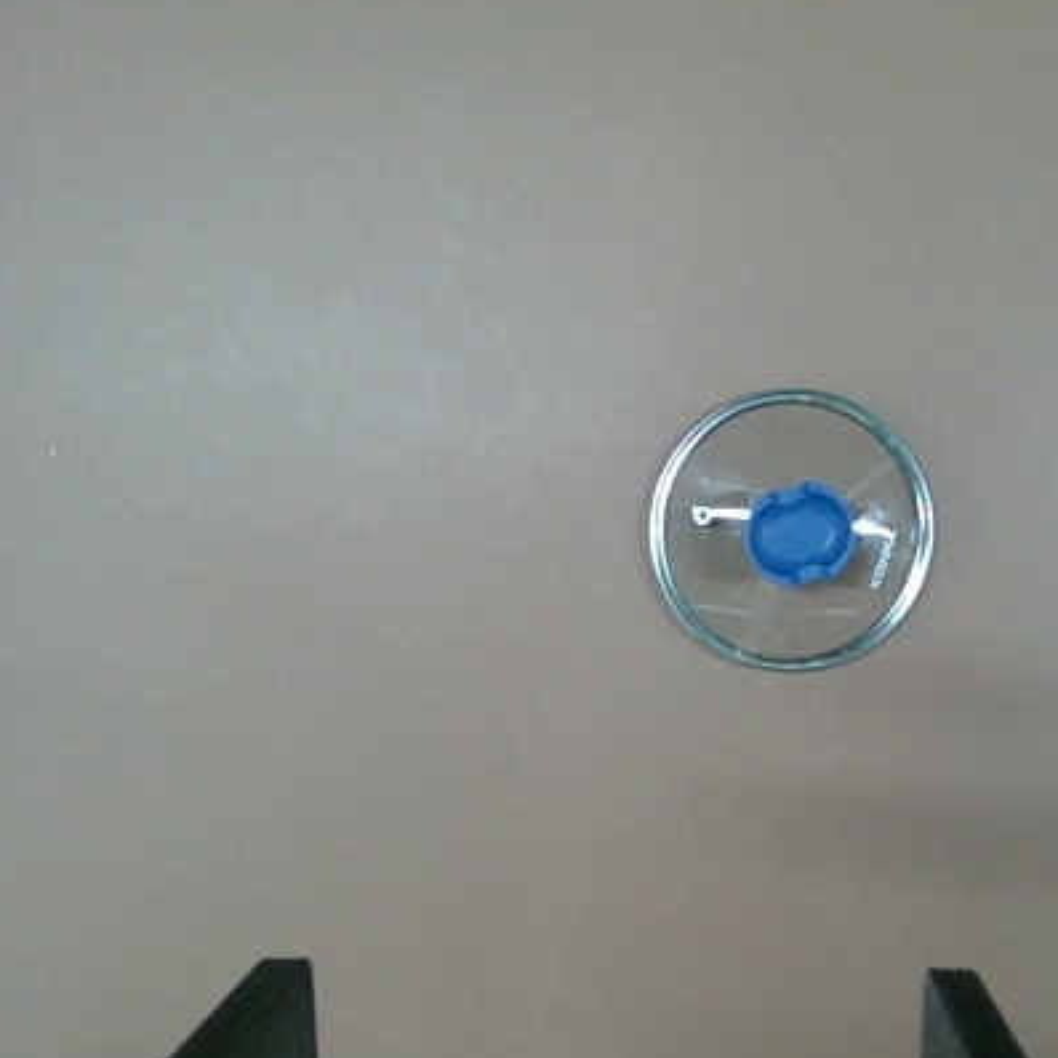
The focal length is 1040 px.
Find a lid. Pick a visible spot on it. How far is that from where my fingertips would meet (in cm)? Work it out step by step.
Where the fingertips would meet: pixel (620, 1028), depth: about 16.4 cm
Lid: pixel (792, 505), depth: about 58.2 cm
Ahead = object depth - fingertip depth = 58.2 - 16.4 = 41.8 cm
Right of the fingertips: about 7.1 cm
Down from the fingertips: about -13.7 cm
Total distance = sqrt(ahead^2 + right^2 + down^2) = sqrt(41.8^2 + 7.1^2 + (-13.7)^2) = 44.6 cm
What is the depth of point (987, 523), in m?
0.638
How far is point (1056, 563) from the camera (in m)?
0.640
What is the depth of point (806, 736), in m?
0.656
